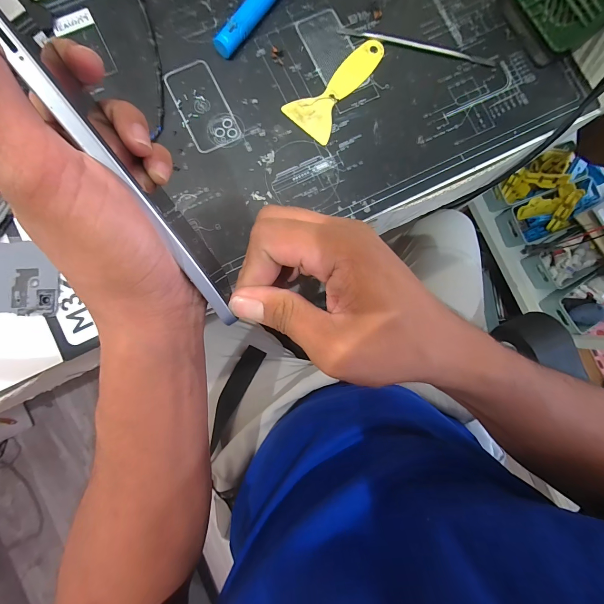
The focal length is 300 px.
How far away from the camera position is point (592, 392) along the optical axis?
0.204 meters

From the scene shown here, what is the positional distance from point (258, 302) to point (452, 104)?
1.028 feet

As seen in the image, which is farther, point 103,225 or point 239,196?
point 239,196

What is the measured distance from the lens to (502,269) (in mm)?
814

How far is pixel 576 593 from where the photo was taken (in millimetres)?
137

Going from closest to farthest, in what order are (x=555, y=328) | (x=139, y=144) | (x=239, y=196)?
1. (x=139, y=144)
2. (x=239, y=196)
3. (x=555, y=328)

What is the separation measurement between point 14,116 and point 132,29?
12.21 inches

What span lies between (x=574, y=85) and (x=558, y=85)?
19 mm

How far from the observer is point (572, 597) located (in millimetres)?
136

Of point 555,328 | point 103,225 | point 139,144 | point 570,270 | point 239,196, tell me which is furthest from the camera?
point 570,270

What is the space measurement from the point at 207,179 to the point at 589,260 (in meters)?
0.926

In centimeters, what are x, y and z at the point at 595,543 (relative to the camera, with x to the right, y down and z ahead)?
(15.9, 13.1, 16.1)

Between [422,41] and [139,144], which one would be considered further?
[422,41]

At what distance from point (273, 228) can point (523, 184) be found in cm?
91.2

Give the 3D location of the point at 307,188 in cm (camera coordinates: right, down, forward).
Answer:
(0.6, -11.3, 29.6)

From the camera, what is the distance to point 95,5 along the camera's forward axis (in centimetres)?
30.1

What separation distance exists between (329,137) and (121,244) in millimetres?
257

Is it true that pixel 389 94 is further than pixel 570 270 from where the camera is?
No

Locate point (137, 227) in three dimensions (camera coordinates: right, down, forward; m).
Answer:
(-0.063, -0.029, 0.114)

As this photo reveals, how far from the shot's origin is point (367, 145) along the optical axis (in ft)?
0.994

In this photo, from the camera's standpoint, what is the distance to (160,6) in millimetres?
304

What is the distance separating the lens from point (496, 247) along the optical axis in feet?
2.645

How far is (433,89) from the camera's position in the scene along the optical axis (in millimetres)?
310
